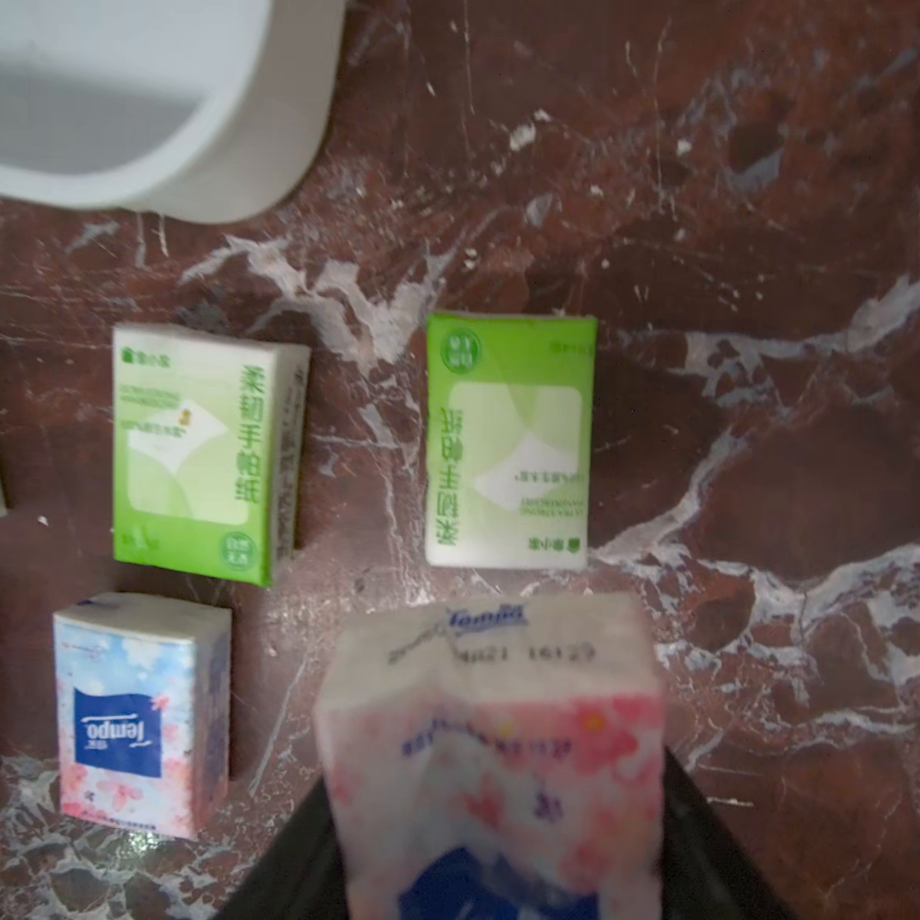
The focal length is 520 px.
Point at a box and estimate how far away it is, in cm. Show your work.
Location: (208, 394)
Endpoints: (192, 572), (212, 336)
Size in the image = √((212 − 192)² + (572 − 336)²) = 237 px
Physical size ≈ 7.2 cm
Distance = focal length × physical size ÷ size in the image = 520 × 7.2 ÷ 237 = 15.8 cm
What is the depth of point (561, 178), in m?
0.172
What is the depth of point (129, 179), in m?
0.116
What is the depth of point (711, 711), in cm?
19.7
